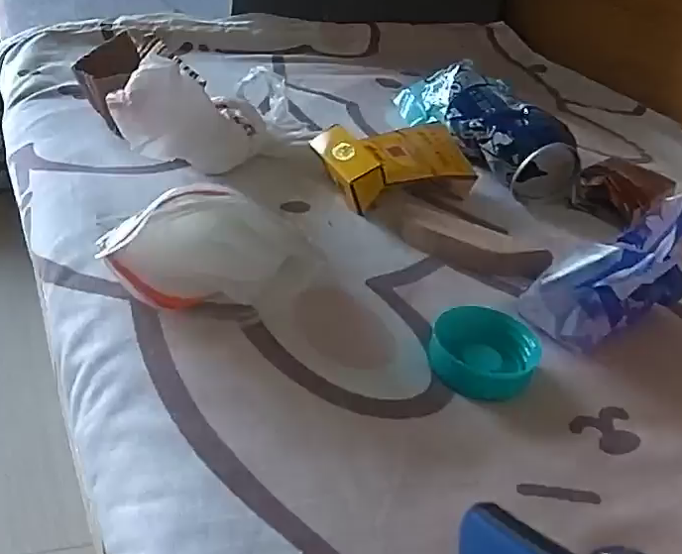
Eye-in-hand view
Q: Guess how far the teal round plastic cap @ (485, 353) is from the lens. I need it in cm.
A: 32.4 cm
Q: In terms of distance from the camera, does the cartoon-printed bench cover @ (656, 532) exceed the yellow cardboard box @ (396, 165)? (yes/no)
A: no
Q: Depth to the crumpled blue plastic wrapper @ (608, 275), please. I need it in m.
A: 0.323 m
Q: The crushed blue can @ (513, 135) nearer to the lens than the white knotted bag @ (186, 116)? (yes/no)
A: no
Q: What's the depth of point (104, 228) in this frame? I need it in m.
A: 0.368 m
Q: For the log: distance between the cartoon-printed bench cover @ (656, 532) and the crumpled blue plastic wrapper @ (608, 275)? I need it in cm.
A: 12.0 cm
